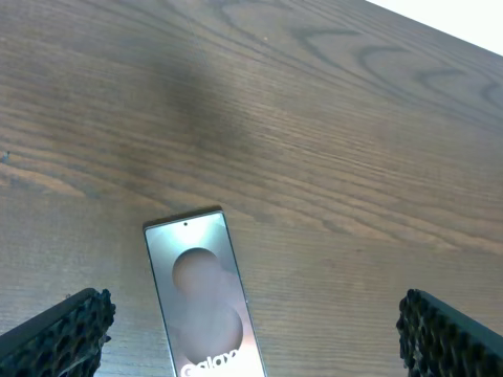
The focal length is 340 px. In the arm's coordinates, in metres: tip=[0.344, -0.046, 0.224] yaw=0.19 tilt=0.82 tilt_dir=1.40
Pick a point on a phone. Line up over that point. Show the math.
Phone: pixel (215, 350)
Where the gripper would land: (161, 297)
Error right in the picture ≈ 0.051 m
Error up in the picture ≈ -0.044 m
Picture right, in the arm's axes = (cos(yaw), sin(yaw)) = (cos(0.19), sin(0.19)) = (0.982, 0.189)
Picture up, in the arm's axes = (-sin(yaw), cos(yaw)) = (-0.189, 0.982)
Move = error right * picture right + error up * picture up = 0.051 * (0.982, 0.189) + (-0.044) * (-0.189, 0.982) = (0.058, -0.034) m
New position = tip + move = (0.344, -0.046) + (0.058, -0.034) = (0.402, -0.080) m
Length of the move = sqrt(0.058^2 + (-0.034)^2) = 0.067 m
Lined up before moving (within 0.02 m)? 0.067 >= 0.02, so no
